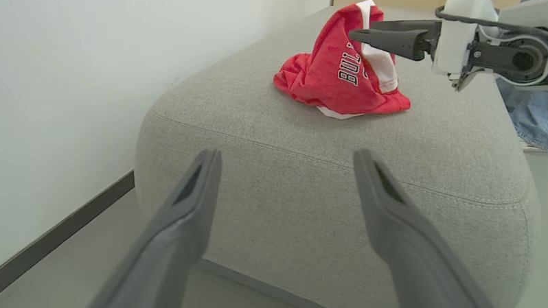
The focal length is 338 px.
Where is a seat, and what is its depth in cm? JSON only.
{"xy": [336, 169], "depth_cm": 39.4}
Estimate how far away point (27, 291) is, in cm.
57.4
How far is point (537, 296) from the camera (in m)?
0.61
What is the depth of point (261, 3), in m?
1.22
